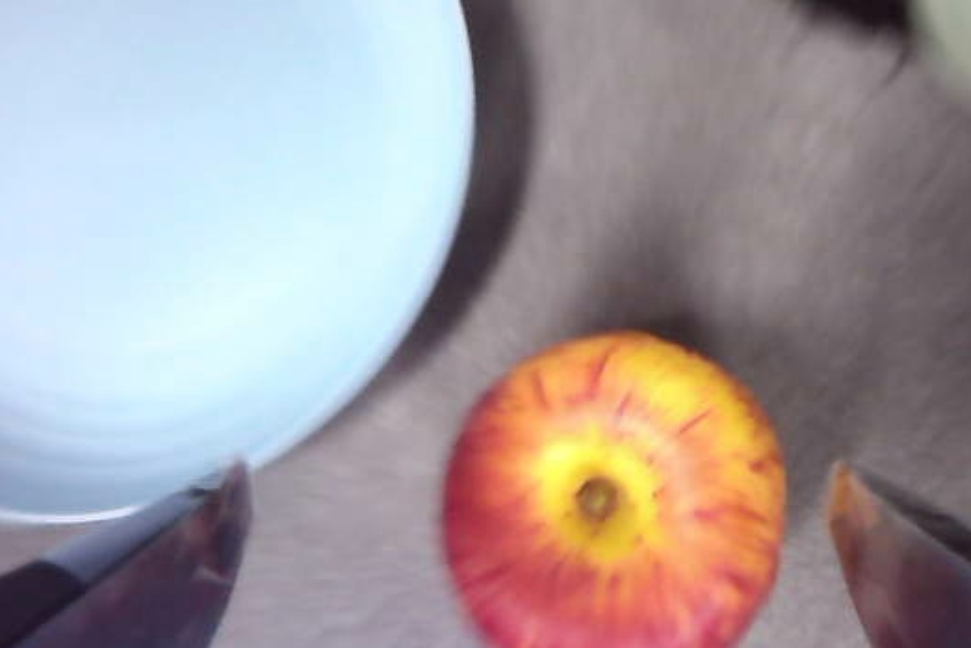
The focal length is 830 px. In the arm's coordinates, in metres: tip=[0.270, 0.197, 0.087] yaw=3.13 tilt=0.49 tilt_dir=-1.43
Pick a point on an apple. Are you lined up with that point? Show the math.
Apple: pixel (613, 504)
Spot straight below the gripper: (552, 477)
Offset right in the picture ~ 0.011 m
Offset up in the picture ~ -0.005 m
Picture right, in the arm's axes = (cos(yaw), sin(yaw)) = (cos(3.13), sin(3.13)) = (-1.000, 0.012)
Picture up, in the arm's axes = (-sin(yaw), cos(yaw)) = (-0.012, -1.000)
Move = offset right * picture right + offset up * picture up = 0.011 * (-1.000, 0.012) + (-0.005) * (-0.012, -1.000) = (-0.011, 0.005) m
Target = tip + move = (0.270, 0.197) + (-0.011, 0.005) = (0.259, 0.202) m
Distance to move = sqrt((-0.011)**2 + 0.005**2) = 0.012 m
Lined up (within 0.02 m)? 0.012 < 0.02, so yes
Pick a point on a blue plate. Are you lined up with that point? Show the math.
Blue plate: pixel (158, 160)
Spot straight below the gripper: (552, 477)
Offset right in the picture ~ -0.111 m
Offset up in the picture ~ 0.080 m
Picture right, in the arm's axes = (cos(yaw), sin(yaw)) = (cos(3.13), sin(3.13)) = (-1.000, 0.012)
Picture up, in the arm's axes = (-sin(yaw), cos(yaw)) = (-0.012, -1.000)
Move = offset right * picture right + offset up * picture up = -0.111 * (-1.000, 0.012) + 0.080 * (-0.012, -1.000) = (0.110, -0.081) m
Target = tip + move = (0.270, 0.197) + (0.110, -0.081) = (0.380, 0.116) m
Distance to move = sqrt(0.110**2 + (-0.081)**2) = 0.137 m
Lined up (within 0.02 m)? 0.137 >= 0.02, so no
